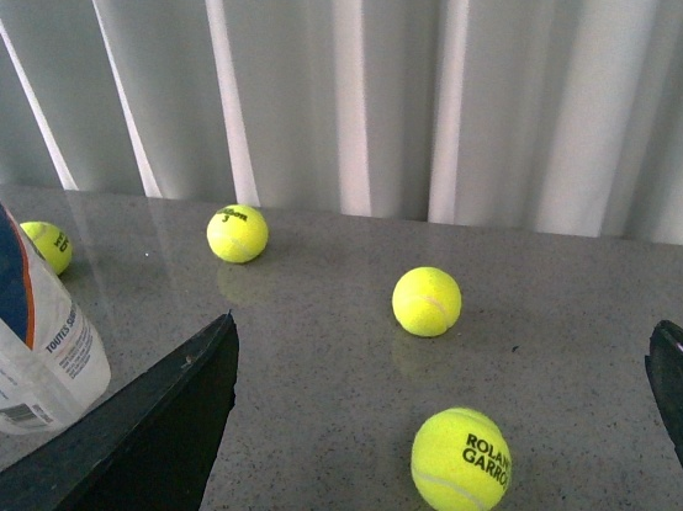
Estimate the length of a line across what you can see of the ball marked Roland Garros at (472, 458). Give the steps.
Real size: about 6.4 cm
Edges: (411, 458), (511, 458)
Size in the image = 511 - 411 = 100 px
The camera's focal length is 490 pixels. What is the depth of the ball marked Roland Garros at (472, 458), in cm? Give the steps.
Depth = focal length * real size / size in the image = 490 * 6.4 / 100 = 31.4 cm
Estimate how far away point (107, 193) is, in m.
0.72
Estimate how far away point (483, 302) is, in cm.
53.3
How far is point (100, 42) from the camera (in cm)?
61.9
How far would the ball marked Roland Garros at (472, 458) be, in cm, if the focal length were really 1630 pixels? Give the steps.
Depth = focal length * real size / size in the image = 1630 * 6.4 / 100 = 104.3 cm
